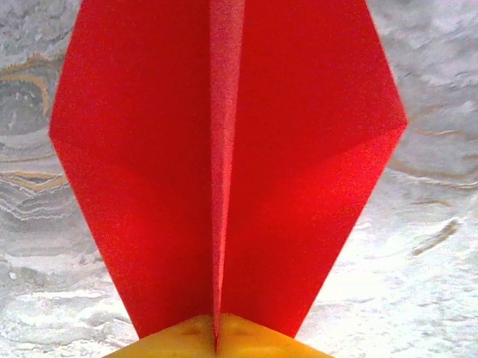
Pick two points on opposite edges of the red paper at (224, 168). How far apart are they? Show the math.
True size ≈ 7.7 cm
Opposite edges: (64, 168), (383, 168)
Size in the image = 383 − 64 = 319 px
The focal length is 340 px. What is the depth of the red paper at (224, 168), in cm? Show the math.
Depth = focal length × true size ÷ size in the image = 340 × 7.7 ÷ 319 = 8.2 cm
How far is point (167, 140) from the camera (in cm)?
7.9
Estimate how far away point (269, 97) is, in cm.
7.7
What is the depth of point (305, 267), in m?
0.09
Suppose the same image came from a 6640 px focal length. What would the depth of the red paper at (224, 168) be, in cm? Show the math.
Depth = focal length × true size ÷ size in the image = 6640 × 7.7 ÷ 319 = 160.3 cm
